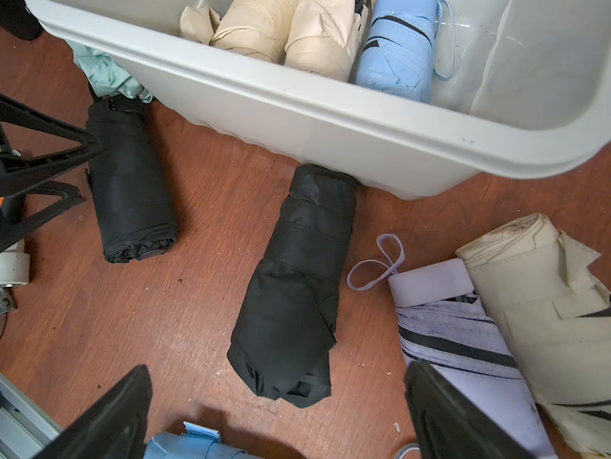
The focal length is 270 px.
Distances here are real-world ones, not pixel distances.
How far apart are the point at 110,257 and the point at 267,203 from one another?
14.3cm

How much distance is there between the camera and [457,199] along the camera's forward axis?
0.797 ft

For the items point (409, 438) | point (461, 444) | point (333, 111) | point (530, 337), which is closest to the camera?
point (461, 444)

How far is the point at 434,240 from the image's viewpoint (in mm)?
239

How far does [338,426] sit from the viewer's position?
0.731ft

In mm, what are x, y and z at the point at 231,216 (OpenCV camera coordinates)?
(-73, -12, 260)

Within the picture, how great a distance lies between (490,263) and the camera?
20.1 cm

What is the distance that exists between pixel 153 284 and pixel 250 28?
9.25 inches

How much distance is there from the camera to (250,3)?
0.232m

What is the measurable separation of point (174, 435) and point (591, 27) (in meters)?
0.347

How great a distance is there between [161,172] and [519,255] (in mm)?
300

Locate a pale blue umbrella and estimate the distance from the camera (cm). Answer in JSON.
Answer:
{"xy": [398, 46], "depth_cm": 22.9}

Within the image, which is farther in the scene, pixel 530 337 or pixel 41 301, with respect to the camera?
pixel 41 301

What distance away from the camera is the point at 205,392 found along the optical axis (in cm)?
23.6

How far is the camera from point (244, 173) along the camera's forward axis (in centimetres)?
26.5

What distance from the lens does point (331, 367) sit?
23.0 cm

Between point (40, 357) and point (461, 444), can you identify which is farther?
point (40, 357)

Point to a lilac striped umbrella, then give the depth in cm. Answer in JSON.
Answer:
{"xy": [454, 336], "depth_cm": 19.2}

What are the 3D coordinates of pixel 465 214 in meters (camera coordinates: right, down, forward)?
(0.133, -0.012, 0.241)
